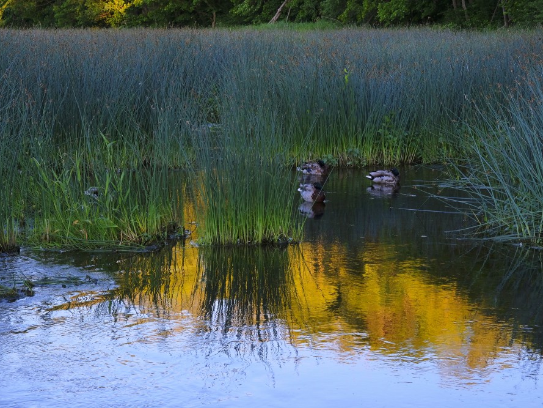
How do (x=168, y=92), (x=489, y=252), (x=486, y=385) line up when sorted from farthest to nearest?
(x=168, y=92) → (x=489, y=252) → (x=486, y=385)

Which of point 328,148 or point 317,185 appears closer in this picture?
point 317,185

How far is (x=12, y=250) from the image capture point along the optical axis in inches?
412

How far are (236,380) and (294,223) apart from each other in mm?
4720

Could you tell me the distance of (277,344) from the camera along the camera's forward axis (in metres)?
7.01

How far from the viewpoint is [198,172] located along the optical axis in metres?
11.0

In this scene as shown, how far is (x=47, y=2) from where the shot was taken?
255ft

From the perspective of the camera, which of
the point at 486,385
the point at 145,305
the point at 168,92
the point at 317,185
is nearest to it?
the point at 486,385

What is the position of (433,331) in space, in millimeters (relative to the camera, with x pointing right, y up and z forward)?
(798, -627, 7278)

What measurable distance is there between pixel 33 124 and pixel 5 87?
243 cm

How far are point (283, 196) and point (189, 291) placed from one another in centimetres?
236

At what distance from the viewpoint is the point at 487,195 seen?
12.9 m

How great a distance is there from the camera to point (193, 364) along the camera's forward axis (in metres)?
6.58

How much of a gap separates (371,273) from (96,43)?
15.6m

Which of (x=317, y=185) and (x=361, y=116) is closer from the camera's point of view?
(x=317, y=185)

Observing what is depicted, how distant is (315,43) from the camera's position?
25.2 m

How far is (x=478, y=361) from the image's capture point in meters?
6.54

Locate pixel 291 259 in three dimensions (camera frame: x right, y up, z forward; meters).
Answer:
(0.14, -0.37, 10.00)

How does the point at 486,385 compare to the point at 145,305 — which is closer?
the point at 486,385

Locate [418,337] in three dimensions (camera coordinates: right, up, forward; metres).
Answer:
(0.71, -0.64, 7.12)

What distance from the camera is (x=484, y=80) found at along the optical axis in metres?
17.4

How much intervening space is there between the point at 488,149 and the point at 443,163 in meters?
5.56

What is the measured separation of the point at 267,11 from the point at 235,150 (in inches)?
2161
